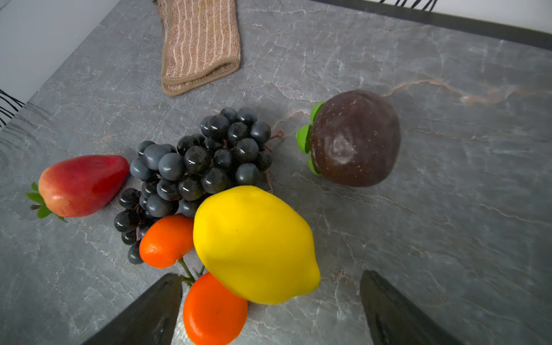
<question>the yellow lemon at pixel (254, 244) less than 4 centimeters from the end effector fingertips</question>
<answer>Yes.</answer>
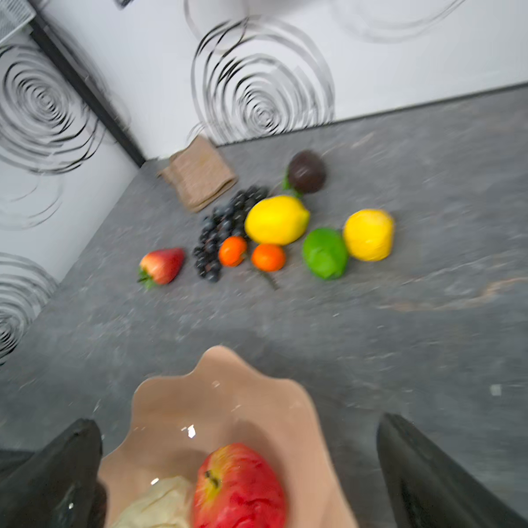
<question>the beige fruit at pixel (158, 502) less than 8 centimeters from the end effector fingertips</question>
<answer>No.</answer>
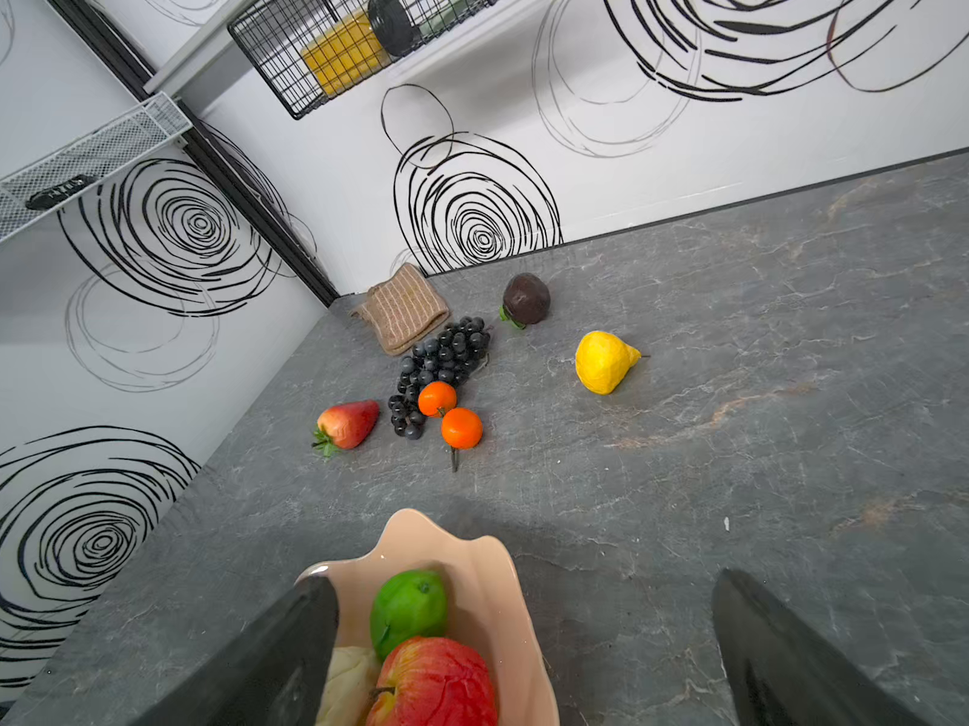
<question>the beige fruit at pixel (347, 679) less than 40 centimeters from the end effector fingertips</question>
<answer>Yes.</answer>
